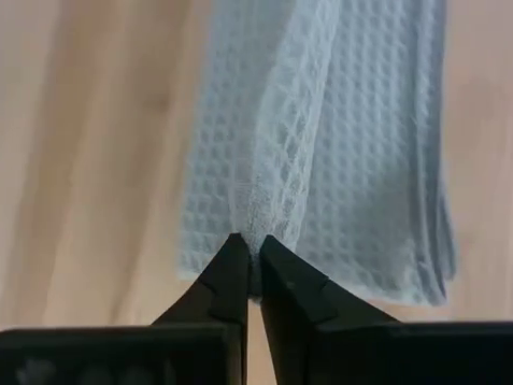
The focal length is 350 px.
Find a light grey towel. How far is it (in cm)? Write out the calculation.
Location: (315, 159)
Opposite edges: (191, 151), (440, 151)
Apparent size = 440 - 191 = 249 px
Physical size ≈ 11.8 cm
Distance from the camera = focal length · physical size / apparent size = 350 · 11.8 / 249 = 16.6 cm
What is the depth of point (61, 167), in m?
0.187
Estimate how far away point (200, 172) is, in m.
0.172
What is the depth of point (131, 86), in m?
0.189
